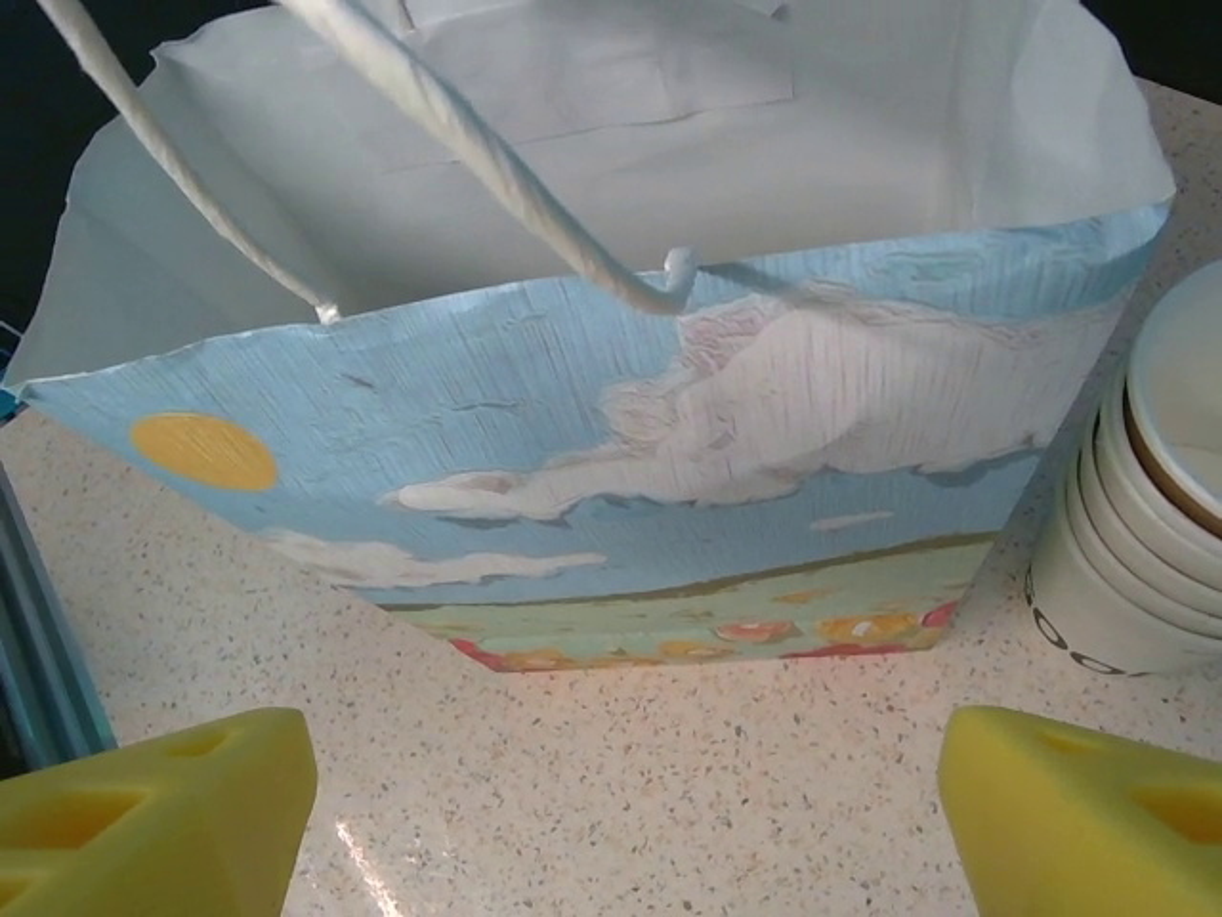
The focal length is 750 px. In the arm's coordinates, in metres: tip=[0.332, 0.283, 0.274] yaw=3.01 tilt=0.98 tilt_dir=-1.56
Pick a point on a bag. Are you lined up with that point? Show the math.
Bag: at (753, 449)
Where the gripper would land if lowered vertically: (754, 836)
Gap right in the picture ≈ 0.019 m
Gap up in the picture ≈ 0.063 m
Picture right, in the arm's axes = (cos(yaw), sin(yaw)) = (cos(3.01), sin(3.01)) = (-0.991, 0.131)
Picture up, in the arm's axes = (-sin(yaw), cos(yaw)) = (-0.131, -0.991)
Move = gap right × picture right + gap up × picture up = 0.019 × (-0.991, 0.131) + 0.063 × (-0.131, -0.991) = (-0.027, -0.060) m
New position = tip + move = (0.332, 0.283) + (-0.027, -0.060) = (0.305, 0.223) m
Length of the move = √((-0.027)² + (-0.060)²) = 0.066 m
Lined up (within 0.02 m)? 0.066 ≥ 0.02, so no
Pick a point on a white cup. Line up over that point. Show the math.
White cup: at (1100, 631)
Where the gripper would land if lowered vertically: (754, 836)
Gap right in the picture ≈ 0.129 m
Gap up in the picture ≈ 0.057 m
Picture right, in the arm's axes = (cos(yaw), sin(yaw)) = (cos(3.01), sin(3.01)) = (-0.991, 0.131)
Picture up, in the arm's axes = (-sin(yaw), cos(yaw)) = (-0.131, -0.991)
Move = gap right × picture right + gap up × picture up = 0.129 × (-0.991, 0.131) + 0.057 × (-0.131, -0.991) = (-0.135, -0.040) m
New position = tip + move = (0.332, 0.283) + (-0.135, -0.040) = (0.197, 0.243) m
Length of the move = √((-0.135)² + (-0.040)²) = 0.141 m
Lined up before the move (within 0.02 m)? 0.141 ≥ 0.02, so no
